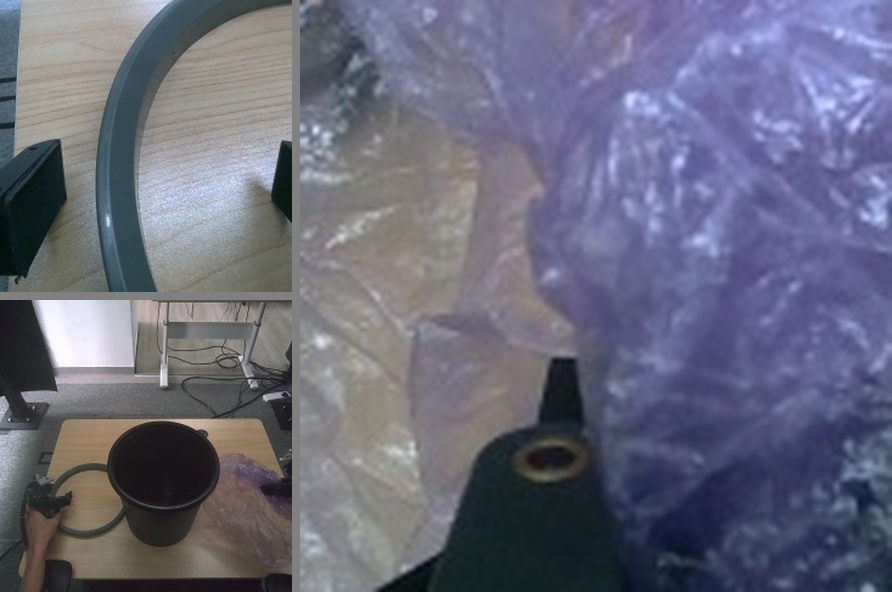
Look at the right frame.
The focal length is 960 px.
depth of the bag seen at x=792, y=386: 7.4 centimetres
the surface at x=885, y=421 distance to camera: 7.3 centimetres
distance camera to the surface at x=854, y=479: 7.2 centimetres
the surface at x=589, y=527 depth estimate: 7.2 centimetres
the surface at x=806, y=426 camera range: 7.3 centimetres
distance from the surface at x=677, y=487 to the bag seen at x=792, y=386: 1.2 centimetres
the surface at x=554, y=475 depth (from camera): 7.9 centimetres
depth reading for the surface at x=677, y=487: 7.3 centimetres
